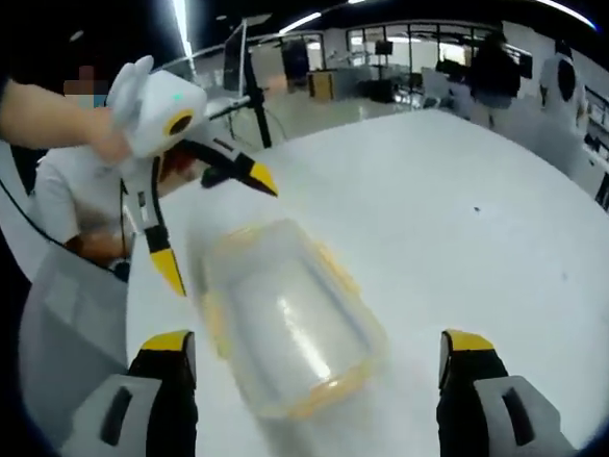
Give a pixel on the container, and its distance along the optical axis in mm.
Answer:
[286, 328], 214 mm

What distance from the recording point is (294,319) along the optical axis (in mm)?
220

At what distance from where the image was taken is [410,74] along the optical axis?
3.24 metres

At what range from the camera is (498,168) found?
0.38m

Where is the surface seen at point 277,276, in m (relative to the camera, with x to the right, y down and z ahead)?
(-0.033, 0.059, 0.266)

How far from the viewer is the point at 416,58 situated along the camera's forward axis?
117.97 inches

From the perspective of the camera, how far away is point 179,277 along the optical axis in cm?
17.8

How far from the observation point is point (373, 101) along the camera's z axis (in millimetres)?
3724

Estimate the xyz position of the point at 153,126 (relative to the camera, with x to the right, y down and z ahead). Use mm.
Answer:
(-113, -76, 123)

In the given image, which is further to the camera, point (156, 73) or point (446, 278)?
point (446, 278)

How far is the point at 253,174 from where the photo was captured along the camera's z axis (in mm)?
241

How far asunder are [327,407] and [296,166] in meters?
0.45

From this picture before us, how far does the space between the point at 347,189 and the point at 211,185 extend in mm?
307

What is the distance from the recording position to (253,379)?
0.17 m

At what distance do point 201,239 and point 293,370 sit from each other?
25.5cm

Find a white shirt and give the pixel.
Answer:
[73, 182]

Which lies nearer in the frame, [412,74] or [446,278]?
[446,278]

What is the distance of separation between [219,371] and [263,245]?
0.18 metres

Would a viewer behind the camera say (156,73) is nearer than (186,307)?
Yes
